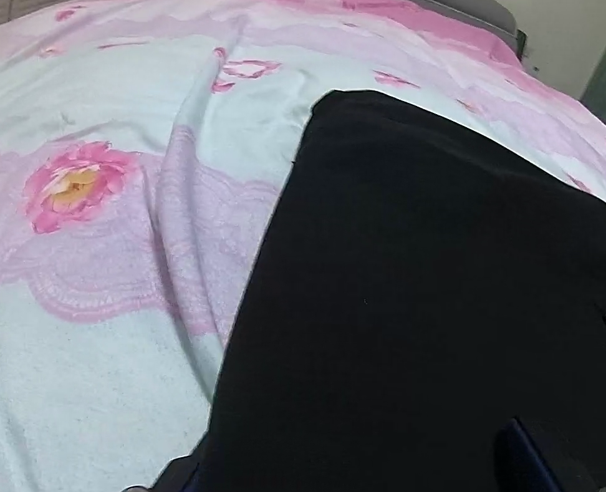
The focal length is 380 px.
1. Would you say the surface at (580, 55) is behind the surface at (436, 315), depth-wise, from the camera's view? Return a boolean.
True
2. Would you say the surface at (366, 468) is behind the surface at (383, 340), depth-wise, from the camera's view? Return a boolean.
False
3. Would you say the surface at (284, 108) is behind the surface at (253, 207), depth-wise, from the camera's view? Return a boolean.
True
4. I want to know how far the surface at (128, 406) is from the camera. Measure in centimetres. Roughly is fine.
Approximately 11 centimeters.
